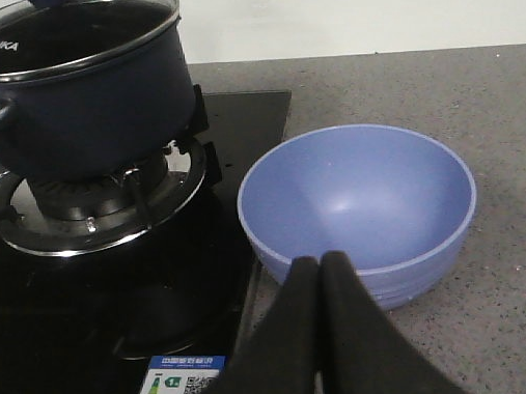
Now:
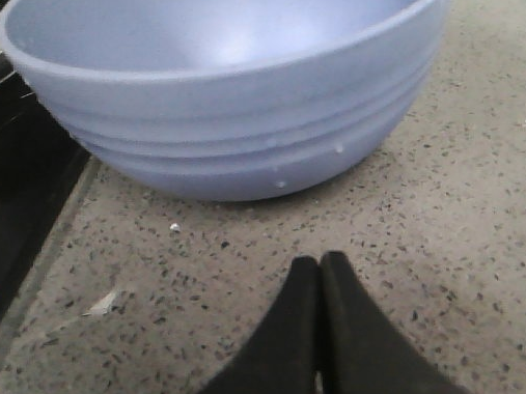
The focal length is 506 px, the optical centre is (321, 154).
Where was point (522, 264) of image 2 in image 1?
[503, 363]
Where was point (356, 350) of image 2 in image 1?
on the gripper
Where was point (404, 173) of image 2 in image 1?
[442, 297]
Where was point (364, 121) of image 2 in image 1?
[423, 285]
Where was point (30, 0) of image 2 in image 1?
[244, 192]
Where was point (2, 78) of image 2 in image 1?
[188, 199]
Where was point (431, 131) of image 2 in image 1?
[460, 267]
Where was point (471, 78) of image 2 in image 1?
[488, 227]
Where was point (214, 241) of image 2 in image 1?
hidden
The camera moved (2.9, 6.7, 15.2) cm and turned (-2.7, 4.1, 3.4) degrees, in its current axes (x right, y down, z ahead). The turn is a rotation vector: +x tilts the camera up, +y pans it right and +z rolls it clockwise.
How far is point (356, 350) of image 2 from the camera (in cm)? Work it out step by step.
Match in image 1: it moves with the camera, so can't triangulate
Depth by eye ≈ 7.5 cm
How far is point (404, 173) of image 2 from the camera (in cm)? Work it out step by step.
Match in image 1: (442, 297)
Lens distortion: small
Without the rotation = (442, 297) rotated by (2.7, -4.1, -3.4) degrees = (410, 264)
Parallax in y = 264 − 173 = 91 px
Pixels from centre = 264 − 154 = 110 px
Depth = (focal length × move down − pixels from centre × move ahead) / parallax = (506 × 6.7 − 110 × 15.2) / 91 = (3390.2 − 1672) / 91 = 1718.2 / 91 = 18.9 cm
